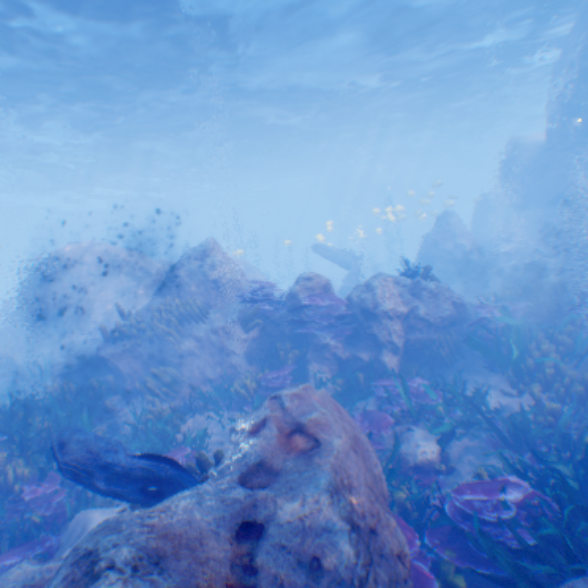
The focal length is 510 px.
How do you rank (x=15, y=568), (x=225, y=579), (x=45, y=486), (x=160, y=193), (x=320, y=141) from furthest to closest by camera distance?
(x=160, y=193)
(x=320, y=141)
(x=45, y=486)
(x=15, y=568)
(x=225, y=579)

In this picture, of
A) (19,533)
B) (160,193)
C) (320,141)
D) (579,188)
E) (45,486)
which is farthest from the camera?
(160,193)

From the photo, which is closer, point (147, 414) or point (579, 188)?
point (147, 414)

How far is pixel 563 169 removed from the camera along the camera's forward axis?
23.4 m

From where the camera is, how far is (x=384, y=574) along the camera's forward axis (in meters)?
4.83

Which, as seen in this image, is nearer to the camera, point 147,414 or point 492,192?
point 147,414

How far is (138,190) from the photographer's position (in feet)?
173

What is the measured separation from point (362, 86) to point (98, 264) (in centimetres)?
1731

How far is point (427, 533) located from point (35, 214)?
212ft

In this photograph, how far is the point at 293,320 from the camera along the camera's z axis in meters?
11.8

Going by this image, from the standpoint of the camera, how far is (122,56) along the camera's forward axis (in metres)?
19.2

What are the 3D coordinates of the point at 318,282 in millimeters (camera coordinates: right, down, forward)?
(526, -323, 12504)

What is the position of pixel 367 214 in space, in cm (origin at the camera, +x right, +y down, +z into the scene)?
(770, -889, 5633)

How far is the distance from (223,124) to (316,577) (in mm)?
30524

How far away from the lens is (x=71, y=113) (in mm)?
24960

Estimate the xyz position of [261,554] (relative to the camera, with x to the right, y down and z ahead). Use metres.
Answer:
(-0.31, 2.24, 4.51)

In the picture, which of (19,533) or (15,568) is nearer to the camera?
(15,568)

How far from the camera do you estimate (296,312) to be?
491 inches

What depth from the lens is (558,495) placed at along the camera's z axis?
290 inches

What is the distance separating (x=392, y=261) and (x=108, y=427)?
109 ft

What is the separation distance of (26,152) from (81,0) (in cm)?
1981

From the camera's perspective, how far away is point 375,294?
11610 millimetres

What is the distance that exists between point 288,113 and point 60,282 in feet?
57.9
